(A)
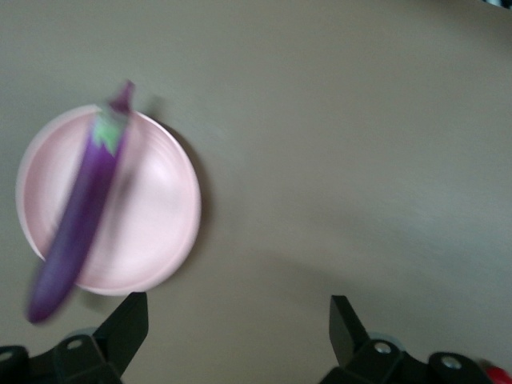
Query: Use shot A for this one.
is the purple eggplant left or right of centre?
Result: left
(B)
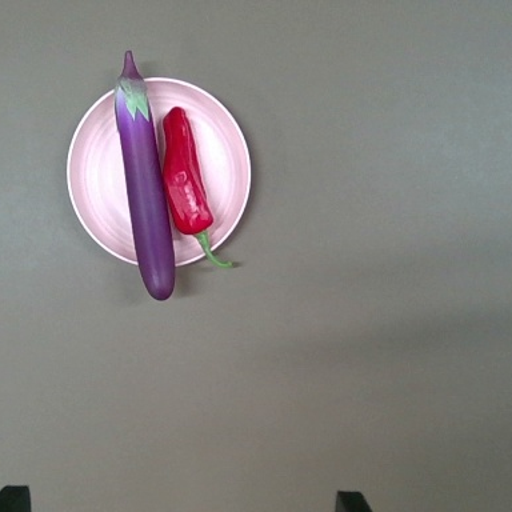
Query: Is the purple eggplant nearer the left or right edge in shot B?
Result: left
